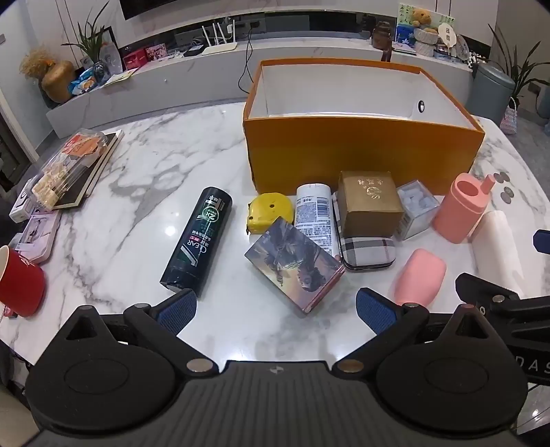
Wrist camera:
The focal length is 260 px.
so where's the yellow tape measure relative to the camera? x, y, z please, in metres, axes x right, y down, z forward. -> (-0.006, -0.018, 0.291)
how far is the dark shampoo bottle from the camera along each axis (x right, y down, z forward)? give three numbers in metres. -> (-0.082, 0.012, 0.265)
